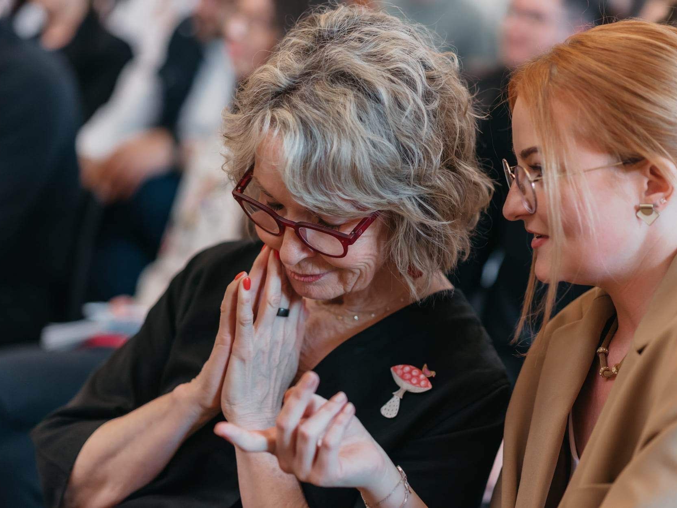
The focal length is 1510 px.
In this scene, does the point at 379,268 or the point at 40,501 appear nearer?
the point at 379,268

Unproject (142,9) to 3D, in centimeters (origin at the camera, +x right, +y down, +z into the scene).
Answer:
(-129, -160, 989)

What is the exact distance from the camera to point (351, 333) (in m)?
2.98

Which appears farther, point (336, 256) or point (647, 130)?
point (336, 256)

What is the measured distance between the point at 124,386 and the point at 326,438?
46.7 inches

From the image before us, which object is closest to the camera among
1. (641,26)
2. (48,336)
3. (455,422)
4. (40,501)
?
(641,26)

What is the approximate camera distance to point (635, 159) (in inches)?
80.6

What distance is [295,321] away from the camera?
9.44 feet

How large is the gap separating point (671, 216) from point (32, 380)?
7.35 feet

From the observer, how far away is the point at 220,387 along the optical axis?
2784 millimetres

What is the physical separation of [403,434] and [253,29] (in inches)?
166

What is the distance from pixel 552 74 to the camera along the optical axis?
2208 mm

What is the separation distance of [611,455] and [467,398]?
0.71 meters

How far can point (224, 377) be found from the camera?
2.77 meters

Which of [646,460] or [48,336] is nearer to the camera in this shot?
[646,460]

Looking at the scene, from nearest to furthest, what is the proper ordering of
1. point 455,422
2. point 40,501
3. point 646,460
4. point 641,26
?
point 646,460, point 641,26, point 455,422, point 40,501

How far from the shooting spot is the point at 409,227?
2.72m

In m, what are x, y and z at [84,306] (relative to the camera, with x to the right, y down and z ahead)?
(-1.00, 0.21, 5.93)

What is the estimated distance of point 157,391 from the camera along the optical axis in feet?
10.4

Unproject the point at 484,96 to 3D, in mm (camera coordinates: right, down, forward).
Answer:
(524, -564, 5397)

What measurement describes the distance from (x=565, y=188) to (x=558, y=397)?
43 centimetres

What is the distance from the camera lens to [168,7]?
9614 mm

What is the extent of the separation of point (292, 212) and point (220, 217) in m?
3.04
